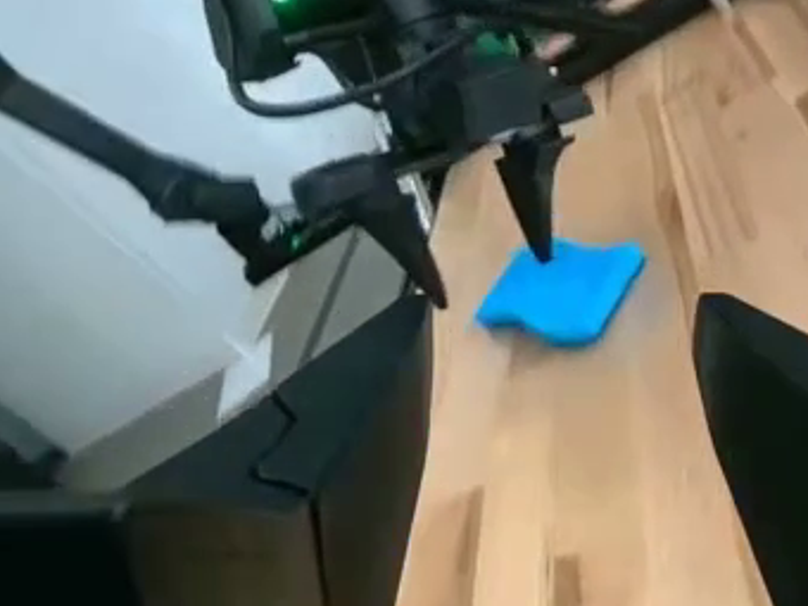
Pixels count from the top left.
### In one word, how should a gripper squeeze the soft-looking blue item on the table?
Gently

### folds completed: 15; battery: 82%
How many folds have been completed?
15 folds

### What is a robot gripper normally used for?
Grasping and moving objects

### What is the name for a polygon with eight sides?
A polygon with eight sides is called an octagon.

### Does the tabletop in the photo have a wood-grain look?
Yes, the tabletop shows a wood grain.

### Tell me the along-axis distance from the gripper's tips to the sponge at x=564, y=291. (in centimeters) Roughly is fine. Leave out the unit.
31

